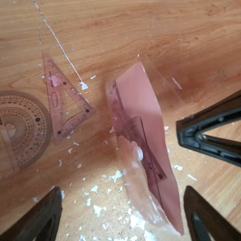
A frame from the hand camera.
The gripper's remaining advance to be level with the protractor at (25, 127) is 8.7 centimetres.
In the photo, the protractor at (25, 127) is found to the left of the gripper.
